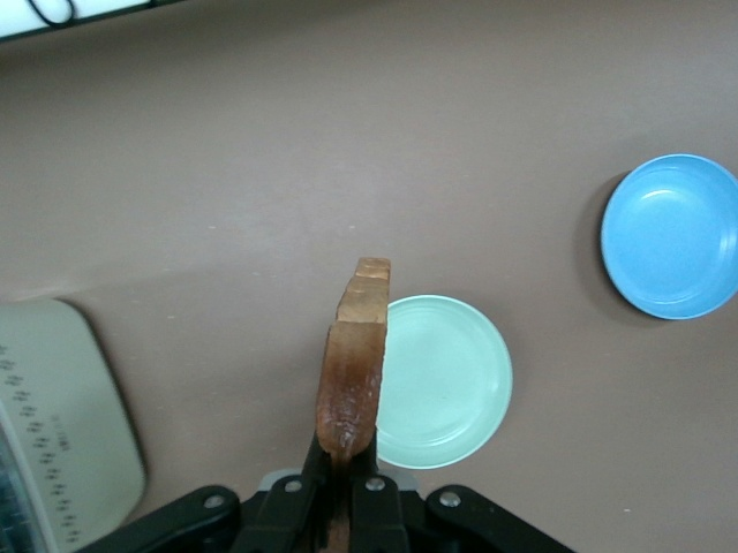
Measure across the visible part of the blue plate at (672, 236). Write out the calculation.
True size ≈ 19.7 cm
Edges: (668, 154), (668, 319)
Size in pixels = 319 - 154 = 165 px
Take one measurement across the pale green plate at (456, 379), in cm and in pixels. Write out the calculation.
True size ≈ 19.6 cm
Edges: (438, 467), (455, 298)
Size in pixels = √((455 - 438)² + (467 - 298)²) = 170 px
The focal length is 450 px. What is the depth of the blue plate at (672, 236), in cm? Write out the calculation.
Depth = focal length × true size / size in pixels = 450 × 19.7 / 165 = 53.7 cm
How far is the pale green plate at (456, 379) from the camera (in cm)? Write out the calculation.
Depth = focal length × true size / size in pixels = 450 × 19.6 / 170 = 51.9 cm
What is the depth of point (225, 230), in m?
0.499
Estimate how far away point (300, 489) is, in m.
0.116
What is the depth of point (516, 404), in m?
0.540
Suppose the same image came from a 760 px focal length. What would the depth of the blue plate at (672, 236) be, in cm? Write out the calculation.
Depth = focal length × true size / size in pixels = 760 × 19.7 / 165 = 90.7 cm
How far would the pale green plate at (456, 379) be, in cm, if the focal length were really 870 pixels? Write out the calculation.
Depth = focal length × true size / size in pixels = 870 × 19.6 / 170 = 100.3 cm
